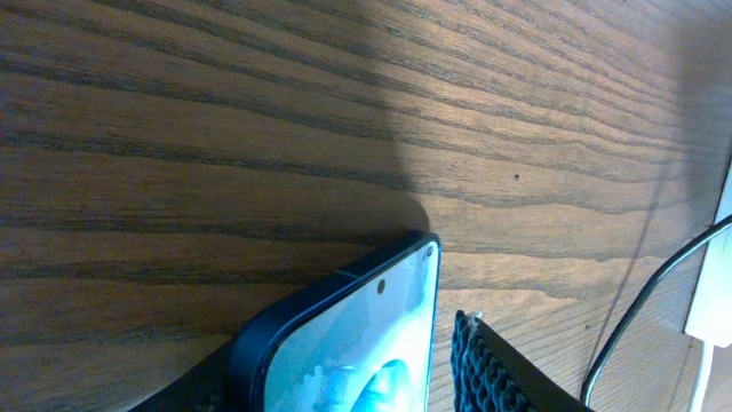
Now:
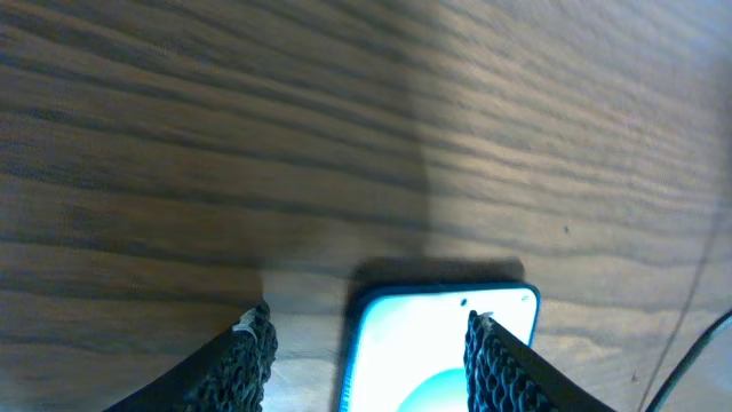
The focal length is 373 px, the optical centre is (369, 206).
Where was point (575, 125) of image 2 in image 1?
[523, 60]
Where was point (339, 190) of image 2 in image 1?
[240, 133]
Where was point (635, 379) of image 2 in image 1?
[588, 326]
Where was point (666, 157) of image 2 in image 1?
[618, 99]
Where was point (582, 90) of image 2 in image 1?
[529, 21]
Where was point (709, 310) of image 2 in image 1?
[657, 255]
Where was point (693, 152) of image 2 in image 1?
[644, 94]
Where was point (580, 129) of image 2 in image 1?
[528, 65]
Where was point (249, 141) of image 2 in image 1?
[106, 68]
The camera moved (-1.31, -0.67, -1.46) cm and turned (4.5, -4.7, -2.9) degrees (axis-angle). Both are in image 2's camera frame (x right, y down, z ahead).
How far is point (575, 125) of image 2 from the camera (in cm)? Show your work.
In image 1: (523, 60)
Lens distortion: small
With the camera's turn undone = (523, 60) rotated by (-4.5, 4.7, 2.9) degrees = (562, 97)
Shift in y = 97 - 125 = -28 px
Pixels from centre = 97 - 206 = -109 px
Depth = (focal length × move down - pixels from centre × move ahead) / shift = (373 × (-0.67) - (-109) × (-1.46)) / (-28) = (-249.91 - 159.14) / (-28) = -409.05 / (-28) = 14.6 cm
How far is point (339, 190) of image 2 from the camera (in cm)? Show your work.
In image 1: (240, 133)
Lens distortion: small
With the camera's turn undone = (240, 133) rotated by (-4.5, 4.7, 2.9) degrees = (278, 159)
Shift in x = 278 - 339 = -61 px
Pixels from centre = 278 - 369 = -91 px
Depth = (focal length × move right - pixels from centre × move ahead) / shift = (373 × (-1.31) - (-91) × (-1.46)) / (-61) = (-488.63 - 132.86) / (-61) = -621.49 / (-61) = 10.2 cm
